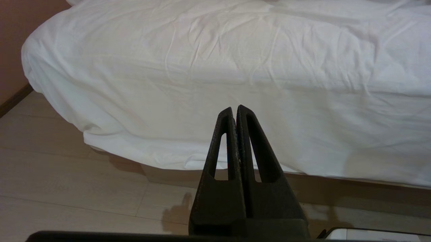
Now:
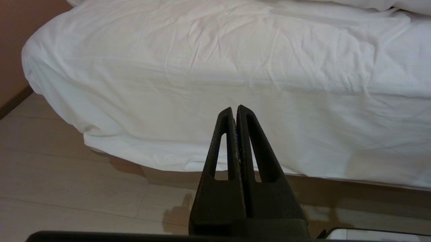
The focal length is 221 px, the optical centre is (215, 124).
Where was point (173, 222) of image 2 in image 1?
[173, 220]
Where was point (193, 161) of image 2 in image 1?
[193, 160]
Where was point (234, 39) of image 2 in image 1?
[234, 37]
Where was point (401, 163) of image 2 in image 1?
[400, 161]
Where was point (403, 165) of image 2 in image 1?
[403, 163]
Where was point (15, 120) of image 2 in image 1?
[15, 119]
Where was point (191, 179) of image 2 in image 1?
[191, 178]
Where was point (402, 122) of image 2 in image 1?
[402, 120]
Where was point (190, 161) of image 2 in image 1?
[190, 160]
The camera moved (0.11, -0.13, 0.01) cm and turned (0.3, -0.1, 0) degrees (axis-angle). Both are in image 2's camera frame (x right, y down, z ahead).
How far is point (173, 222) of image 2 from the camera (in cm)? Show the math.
In image 1: (173, 220)
Lens distortion: small
Corrected for the turn = (173, 220) rotated by (-0.3, 0.1, 0) degrees = (173, 221)
Shift in y = 221 - 222 = -1 px, too small to triangulate
Depth ≈ 72.5 cm
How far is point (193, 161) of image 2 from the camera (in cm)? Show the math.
In image 1: (193, 160)
Lens distortion: small
Corrected for the turn = (193, 160) rotated by (-0.3, 0.1, 0) degrees = (193, 161)
Shift in x = 193 - 193 = 0 px, too small to triangulate
Depth ≈ 51.0 cm
